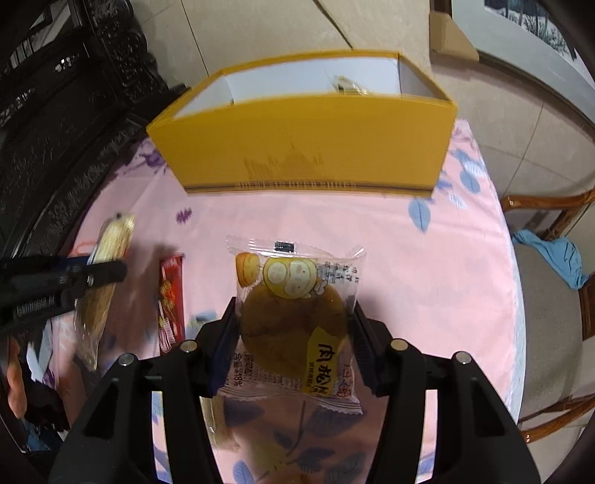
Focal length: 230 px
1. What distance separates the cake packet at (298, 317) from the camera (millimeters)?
98 mm
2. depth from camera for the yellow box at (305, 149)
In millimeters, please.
209 mm
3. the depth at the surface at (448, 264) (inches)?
7.3 in
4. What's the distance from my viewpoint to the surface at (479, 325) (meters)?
0.147 m
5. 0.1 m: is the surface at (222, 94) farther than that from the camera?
yes
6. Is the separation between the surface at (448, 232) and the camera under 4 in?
no
